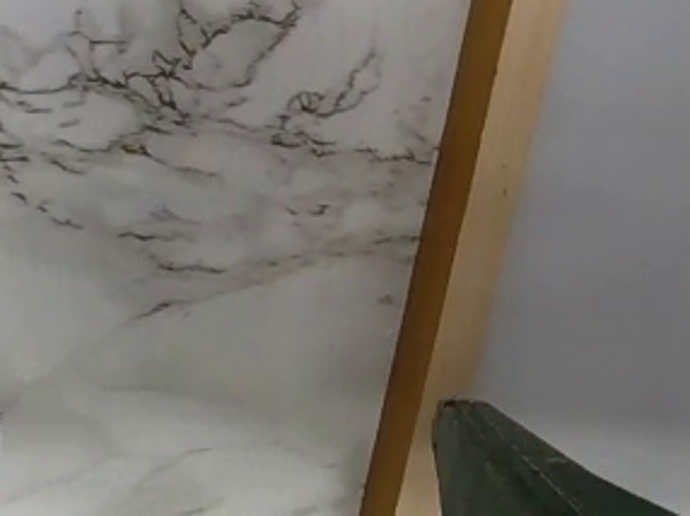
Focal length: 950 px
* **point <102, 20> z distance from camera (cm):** 22.3
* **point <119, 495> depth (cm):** 26.0
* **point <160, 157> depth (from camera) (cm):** 23.7
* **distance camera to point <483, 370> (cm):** 29.4
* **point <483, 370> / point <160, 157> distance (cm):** 12.2
